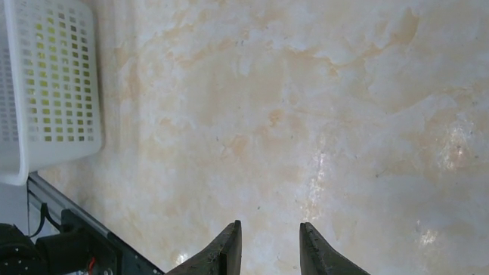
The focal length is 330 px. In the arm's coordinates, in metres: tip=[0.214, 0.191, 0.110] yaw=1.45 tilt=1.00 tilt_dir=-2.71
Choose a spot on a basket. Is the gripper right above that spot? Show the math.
Basket: at (28, 87)
Spot straight below the gripper: (362, 205)
Error right in the image: about -0.336 m
Error up in the image: about 0.108 m
Image right, in the arm's axes = (cos(yaw), sin(yaw)) = (cos(1.45), sin(1.45)) = (0.121, 0.993)
Image up, in the arm's axes = (-sin(yaw), cos(yaw)) = (-0.993, 0.121)
Move = error right * image right + error up * image up = -0.336 * (0.121, 0.993) + 0.108 * (-0.993, 0.121) = (-0.148, -0.321) m
Goal = tip + move = (0.214, 0.191) + (-0.148, -0.321) = (0.066, -0.130) m
Distance to move = sqrt((-0.148)^2 + (-0.321)^2) = 0.353 m
Lined up (within 0.02 m)? 0.353 >= 0.02, so no
